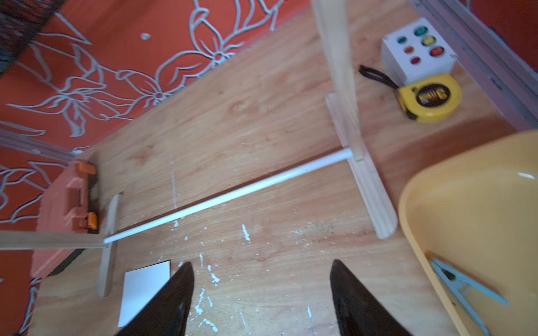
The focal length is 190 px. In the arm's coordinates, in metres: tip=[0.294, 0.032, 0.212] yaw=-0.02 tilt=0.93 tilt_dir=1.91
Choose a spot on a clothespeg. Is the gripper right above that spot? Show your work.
Clothespeg: pixel (459, 285)
Going straight down, the gripper lands at: (325, 255)
Error right in the image ≈ 0.131 m
Error up in the image ≈ -0.021 m
Image right, in the arm's axes = (cos(yaw), sin(yaw)) = (cos(-0.02), sin(-0.02)) = (1.000, -0.020)
Image up, in the arm's axes = (-sin(yaw), cos(yaw)) = (0.020, 1.000)
Move = error right × image right + error up × image up = 0.131 × (1.000, -0.020) + (-0.021) × (0.020, 1.000) = (0.131, -0.024) m
Target = tip + move = (0.294, 0.032) + (0.131, -0.024) = (0.425, 0.008) m
Length of the move = √(0.131² + (-0.024)²) = 0.133 m
Lined up (within 0.02 m)? 0.133 ≥ 0.02, so no
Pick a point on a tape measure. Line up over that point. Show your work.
Tape measure: pixel (427, 97)
Going straight down, the gripper lands at: (325, 255)
Error right in the image ≈ 0.153 m
Error up in the image ≈ 0.182 m
Image right, in the arm's axes = (cos(yaw), sin(yaw)) = (cos(-0.02), sin(-0.02)) = (1.000, -0.020)
Image up, in the arm's axes = (-sin(yaw), cos(yaw)) = (0.020, 1.000)
Move = error right × image right + error up × image up = 0.153 × (1.000, -0.020) + 0.182 × (0.020, 1.000) = (0.157, 0.179) m
Target = tip + move = (0.294, 0.032) + (0.157, 0.179) = (0.451, 0.211) m
Length of the move = √(0.157² + 0.179²) = 0.238 m
Lined up before the move (within 0.02 m)? 0.238 ≥ 0.02, so no
